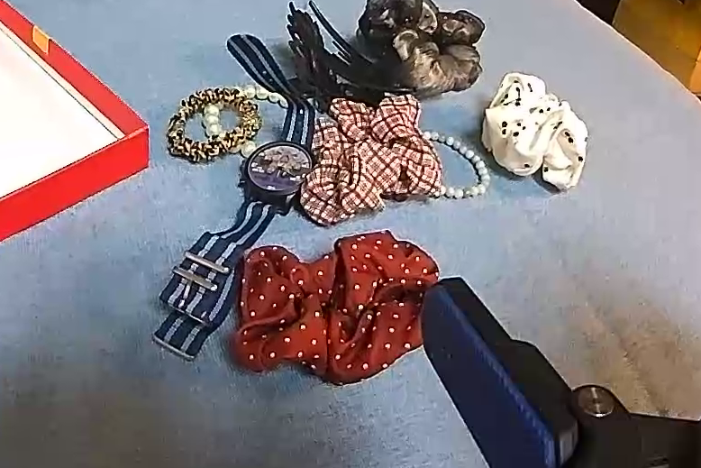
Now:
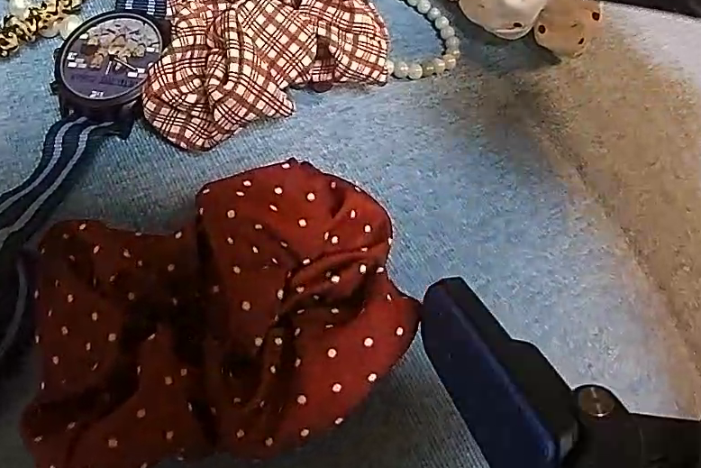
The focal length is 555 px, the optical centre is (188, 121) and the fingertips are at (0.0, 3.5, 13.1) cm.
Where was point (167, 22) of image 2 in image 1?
[314, 151]
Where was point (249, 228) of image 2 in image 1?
[363, 256]
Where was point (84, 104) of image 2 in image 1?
[263, 193]
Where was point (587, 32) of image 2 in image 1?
[576, 172]
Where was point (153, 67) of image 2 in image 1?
[307, 175]
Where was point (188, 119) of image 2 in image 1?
[325, 206]
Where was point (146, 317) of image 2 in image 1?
[308, 289]
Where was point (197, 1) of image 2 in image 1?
[333, 140]
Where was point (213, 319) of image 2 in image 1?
[339, 299]
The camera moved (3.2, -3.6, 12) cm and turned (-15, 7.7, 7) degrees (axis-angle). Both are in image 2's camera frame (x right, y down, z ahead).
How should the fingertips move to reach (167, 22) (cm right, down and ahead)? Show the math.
Match in image 1: (314, 151)
Lens distortion: small
Without the rotation = (314, 151) rotated by (15, -7.7, -7) degrees = (233, -6)
Parallax in x = 233 − 167 = 66 px
Pixels from centre = 233 − 188 = 45 px
Depth = (focal length × move right − pixels from centre × move ahead) ÷ parallax = (555 × 3.2 − 45 × 12) ÷ 66 = (1776 − 540) ÷ 66 = 1236 ÷ 66 = 18.7 cm
Right of the camera = (x − centre x) × depth ÷ focal length = (167 − 188) × 18.7 ÷ 555 = -0.7 cm
Down from the camera = (y − centre y) × depth ÷ focal length = (22 − 121) × 18.7 ÷ 555 = -3.3 cm
Offset = (right, down, depth) − fingertips = (-0.7, -3.3, 18.7) − (0.0, 3.5, 13.1) = (-0.7, -6.8, 5.6) cm
Between the fingers? no
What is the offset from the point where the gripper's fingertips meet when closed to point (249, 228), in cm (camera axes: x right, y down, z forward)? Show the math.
Match in image 1: (363, 256)
Lens distortion: small
Without the rotation = (363, 256) rotated by (15, -7.7, -7) degrees = (286, 90)
Parallax in y = 90 − 228 = -138 px
Pixels from centre = 90 − 121 = -31 px
Depth = (focal length × move down − pixels from centre × move ahead) ÷ parallax = (555 × (-3.6) − (-31) × 12) ÷ (-138) = (-1998 − (-372)) ÷ (-138) = -1626 ÷ (-138) = 11.8 cm
Right of the camera = (x − centre x) × depth ÷ focal length = (249 − 188) × 11.8 ÷ 555 = 1.3 cm
Down from the camera = (y − centre y) × depth ÷ focal length = (228 − 121) × 11.8 ÷ 555 = 2.3 cm
Offset = (right, down, depth) − fingertips = (1.3, 2.3, 11.8) − (0.0, 3.5, 13.1) = (1.3, -1.2, -1.3) cm
Between the fingers? maybe
